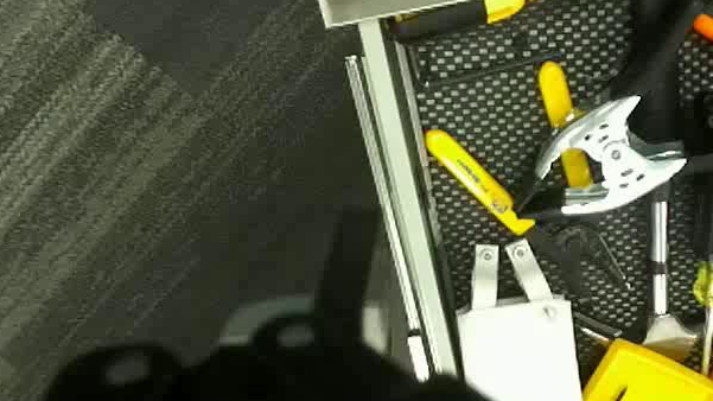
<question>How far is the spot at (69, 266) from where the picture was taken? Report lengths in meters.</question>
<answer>1.48 m</answer>
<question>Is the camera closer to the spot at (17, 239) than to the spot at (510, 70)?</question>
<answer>No</answer>
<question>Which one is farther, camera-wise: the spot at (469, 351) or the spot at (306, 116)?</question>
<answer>The spot at (306, 116)</answer>
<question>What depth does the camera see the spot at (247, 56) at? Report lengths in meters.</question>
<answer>1.34 m</answer>
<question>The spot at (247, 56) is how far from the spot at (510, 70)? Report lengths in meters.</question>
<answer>0.90 m</answer>
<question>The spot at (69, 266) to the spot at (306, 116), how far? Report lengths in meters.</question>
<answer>0.46 m</answer>
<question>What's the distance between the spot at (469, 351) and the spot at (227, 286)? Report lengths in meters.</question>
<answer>1.02 m</answer>
